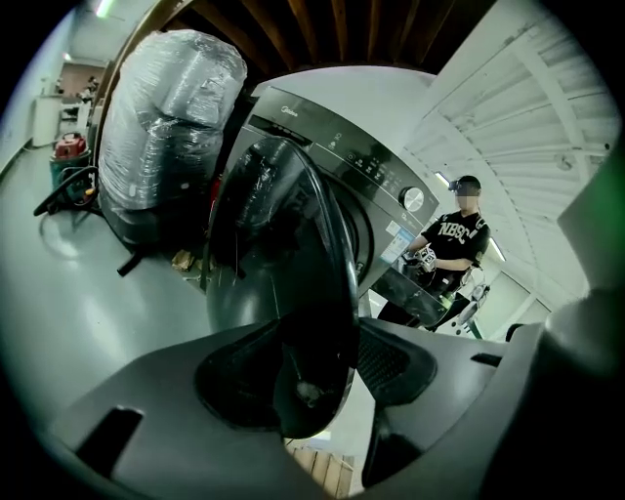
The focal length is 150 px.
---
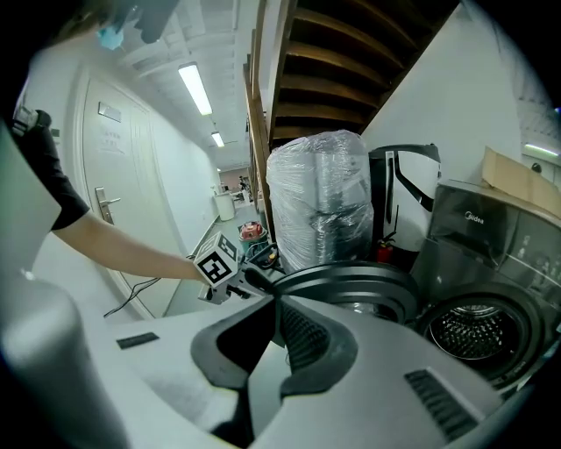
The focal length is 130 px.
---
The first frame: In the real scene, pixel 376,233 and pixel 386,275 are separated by 32 cm, point to point.
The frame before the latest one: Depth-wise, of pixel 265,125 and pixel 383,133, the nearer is pixel 265,125.
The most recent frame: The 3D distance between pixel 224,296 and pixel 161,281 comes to 136 cm.
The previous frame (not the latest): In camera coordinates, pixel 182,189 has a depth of 60 cm.
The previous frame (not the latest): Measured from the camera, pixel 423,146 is 240 cm away.
